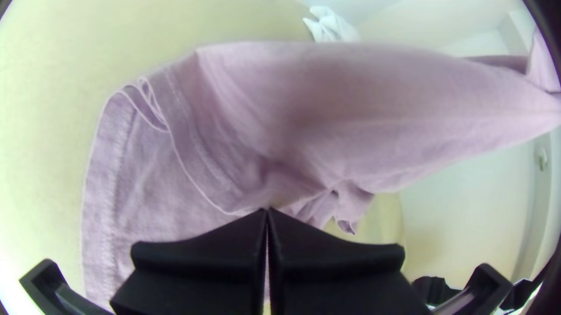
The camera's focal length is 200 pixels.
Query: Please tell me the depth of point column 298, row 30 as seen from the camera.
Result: roughly 29.7 centimetres
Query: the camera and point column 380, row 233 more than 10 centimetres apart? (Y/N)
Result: Y
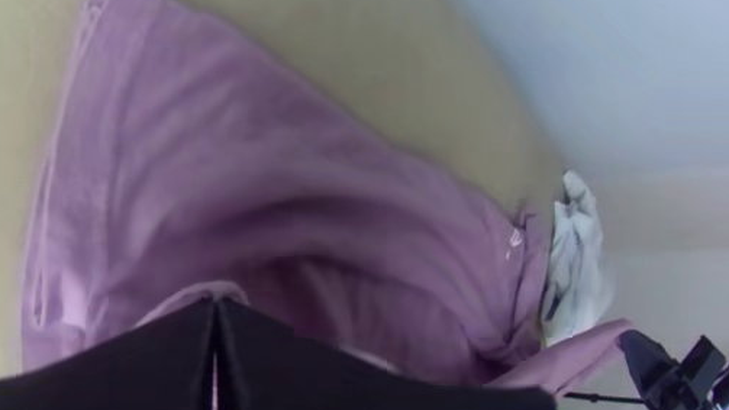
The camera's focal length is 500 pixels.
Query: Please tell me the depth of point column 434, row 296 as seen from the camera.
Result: roughly 36.1 centimetres
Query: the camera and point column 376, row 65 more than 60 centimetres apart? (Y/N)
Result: N
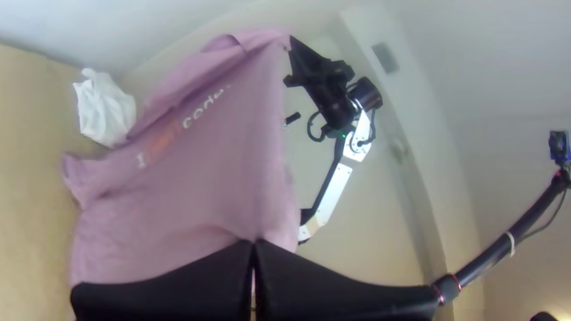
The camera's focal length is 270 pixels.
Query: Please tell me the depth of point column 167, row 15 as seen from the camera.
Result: roughly 85.6 centimetres
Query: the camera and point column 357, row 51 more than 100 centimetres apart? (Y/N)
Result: Y
